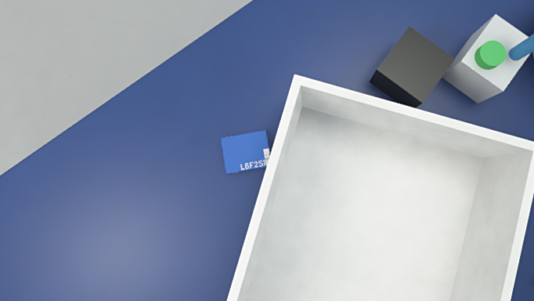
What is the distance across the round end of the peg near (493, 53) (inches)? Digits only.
1.1

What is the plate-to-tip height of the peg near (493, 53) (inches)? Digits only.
0.6

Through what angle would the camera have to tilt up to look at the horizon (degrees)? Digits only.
84

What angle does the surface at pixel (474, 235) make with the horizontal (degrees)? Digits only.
90

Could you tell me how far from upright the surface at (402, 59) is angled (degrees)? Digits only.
90

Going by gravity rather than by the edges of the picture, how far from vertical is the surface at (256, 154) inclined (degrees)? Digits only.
90

